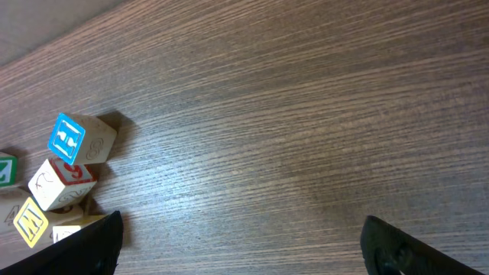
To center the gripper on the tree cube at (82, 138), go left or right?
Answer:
left
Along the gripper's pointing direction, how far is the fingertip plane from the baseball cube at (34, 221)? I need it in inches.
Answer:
2.8 in
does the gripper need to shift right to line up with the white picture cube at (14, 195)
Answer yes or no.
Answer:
no
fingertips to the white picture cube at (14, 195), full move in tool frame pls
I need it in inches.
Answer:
8.2 in to the left; 2.8 in down; 4.2 in forward
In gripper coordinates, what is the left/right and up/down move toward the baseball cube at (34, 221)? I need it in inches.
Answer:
6.3 in to the left; 2.6 in down
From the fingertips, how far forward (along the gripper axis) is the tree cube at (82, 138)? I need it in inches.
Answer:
3.5 in
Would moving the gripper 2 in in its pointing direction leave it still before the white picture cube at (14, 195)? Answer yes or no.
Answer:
yes
